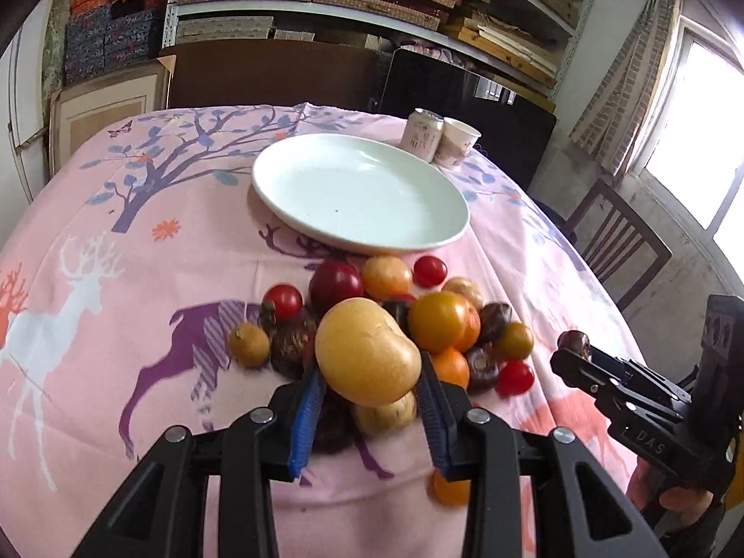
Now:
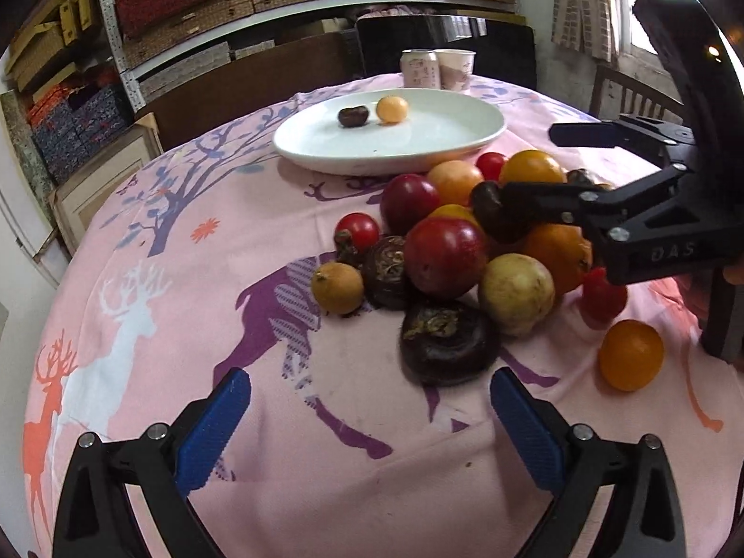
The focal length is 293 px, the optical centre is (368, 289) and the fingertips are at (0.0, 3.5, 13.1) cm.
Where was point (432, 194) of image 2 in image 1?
[356, 289]
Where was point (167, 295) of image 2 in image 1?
[118, 281]
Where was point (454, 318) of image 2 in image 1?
[325, 409]
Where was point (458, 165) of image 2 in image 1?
[394, 265]
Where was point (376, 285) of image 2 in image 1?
[278, 356]
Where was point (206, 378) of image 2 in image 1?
[133, 375]
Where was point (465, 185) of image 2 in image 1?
[390, 287]
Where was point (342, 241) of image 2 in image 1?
[267, 308]
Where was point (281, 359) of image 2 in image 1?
[193, 383]
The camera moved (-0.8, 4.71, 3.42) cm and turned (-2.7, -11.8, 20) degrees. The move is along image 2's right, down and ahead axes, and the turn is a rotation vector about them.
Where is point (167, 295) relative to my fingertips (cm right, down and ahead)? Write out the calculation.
Same point in image 1: (118, 281)
Lens distortion: too large to triangulate
Depth ≈ 19.2 cm
Right of the camera ≈ -15.9 cm
Down from the camera ≈ 0.4 cm
Offset = (right, down, depth) - fingertips = (-15.9, 0.4, 19.2) - (0.0, 3.5, 13.1) = (-15.9, -3.1, 6.1) cm
Between the fingers? no
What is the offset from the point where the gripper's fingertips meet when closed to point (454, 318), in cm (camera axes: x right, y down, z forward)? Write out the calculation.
Same point in image 1: (325, 409)
Lens distortion: too large to triangulate
Depth ≈ 12.8 cm
Right of the camera = (x - centre x) × depth / focal length = (454 - 368) × 12.8 / 293 = 3.8 cm
Down from the camera = (y - centre y) × depth / focal length = (318 - 289) × 12.8 / 293 = 1.3 cm
Offset = (right, down, depth) - fingertips = (3.8, 1.3, 12.8) - (0.0, 3.5, 13.1) = (3.8, -2.2, -0.3) cm
Between the fingers? no
